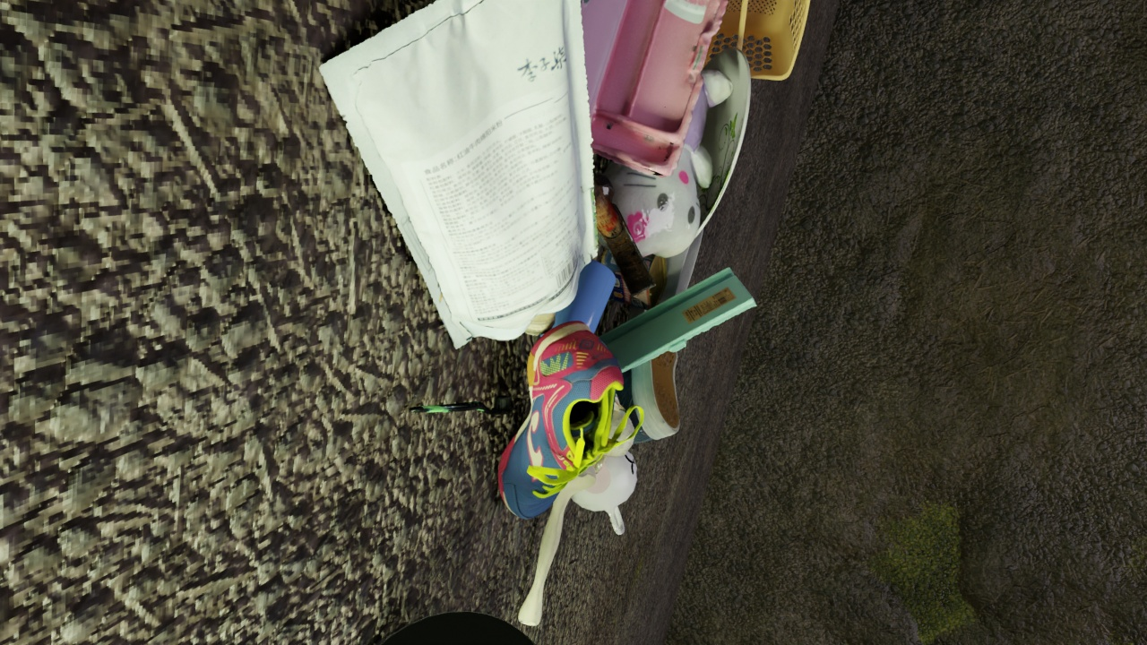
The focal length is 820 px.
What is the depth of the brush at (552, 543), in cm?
94.5
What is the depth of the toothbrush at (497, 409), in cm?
64.6
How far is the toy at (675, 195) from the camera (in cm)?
81.6
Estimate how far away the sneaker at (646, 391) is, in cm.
102.7
